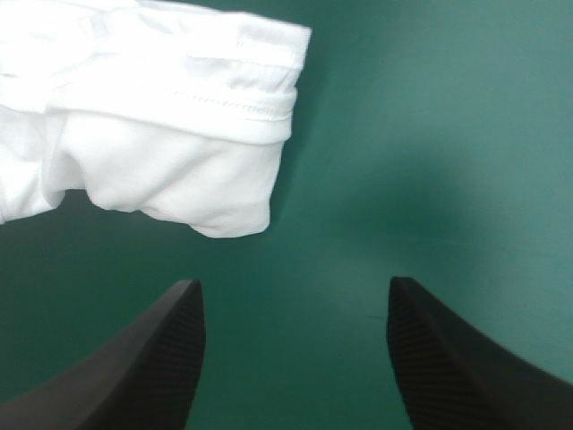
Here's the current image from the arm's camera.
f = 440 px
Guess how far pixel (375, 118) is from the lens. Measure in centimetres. 23.1
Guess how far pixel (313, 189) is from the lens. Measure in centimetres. 24.2
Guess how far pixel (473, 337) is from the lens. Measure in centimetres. 8.7
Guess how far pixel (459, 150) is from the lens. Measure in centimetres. 21.9
